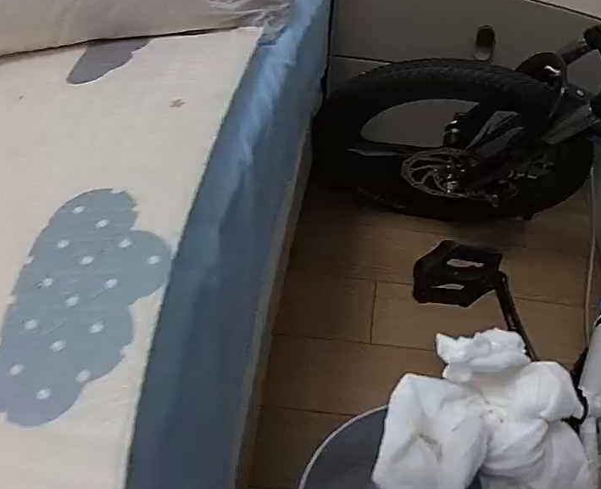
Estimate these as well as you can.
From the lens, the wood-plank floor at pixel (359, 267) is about 0.903 m away.
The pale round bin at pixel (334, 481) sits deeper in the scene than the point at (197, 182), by 0.128 m.
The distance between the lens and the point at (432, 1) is 0.664 m.
